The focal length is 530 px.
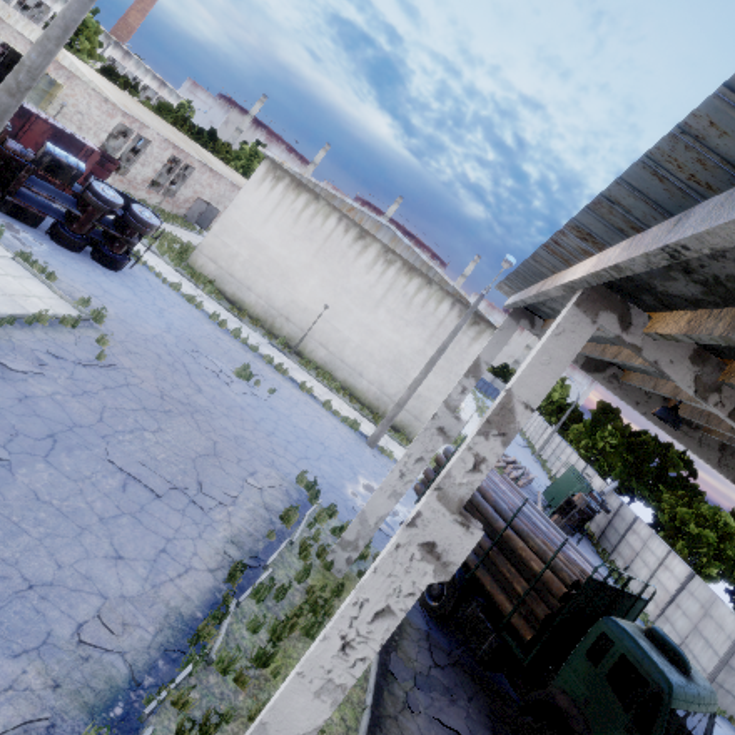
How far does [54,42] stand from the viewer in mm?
8984

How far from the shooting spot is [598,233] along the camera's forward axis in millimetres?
4457

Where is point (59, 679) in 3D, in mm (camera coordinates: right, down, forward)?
(-3810, 3837, 7829)

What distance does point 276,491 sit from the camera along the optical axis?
15.7m

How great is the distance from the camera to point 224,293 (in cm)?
3116

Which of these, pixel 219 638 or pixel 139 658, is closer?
pixel 139 658

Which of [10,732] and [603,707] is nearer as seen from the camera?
[10,732]

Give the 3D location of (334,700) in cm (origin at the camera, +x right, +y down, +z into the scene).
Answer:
(-31, 371, 669)

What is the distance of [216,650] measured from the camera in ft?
31.0

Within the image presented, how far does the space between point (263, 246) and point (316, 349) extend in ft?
21.8

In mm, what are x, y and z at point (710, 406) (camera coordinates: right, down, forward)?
(3957, 442, 5835)

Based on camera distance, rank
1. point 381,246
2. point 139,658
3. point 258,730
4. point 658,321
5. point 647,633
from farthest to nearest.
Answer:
point 381,246 → point 647,633 → point 139,658 → point 258,730 → point 658,321

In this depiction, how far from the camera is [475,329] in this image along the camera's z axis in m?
29.1

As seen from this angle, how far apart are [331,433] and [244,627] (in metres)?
12.6

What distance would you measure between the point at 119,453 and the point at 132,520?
2.01 meters

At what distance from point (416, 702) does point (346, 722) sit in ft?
7.25

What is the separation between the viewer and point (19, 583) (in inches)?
338

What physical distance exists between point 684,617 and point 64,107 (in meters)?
45.7

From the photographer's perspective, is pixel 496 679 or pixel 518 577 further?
pixel 496 679

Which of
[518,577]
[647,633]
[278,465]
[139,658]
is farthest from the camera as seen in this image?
[278,465]

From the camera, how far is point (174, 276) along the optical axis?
28.5 metres

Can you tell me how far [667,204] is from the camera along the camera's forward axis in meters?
3.13

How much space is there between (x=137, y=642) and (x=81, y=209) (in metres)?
17.8
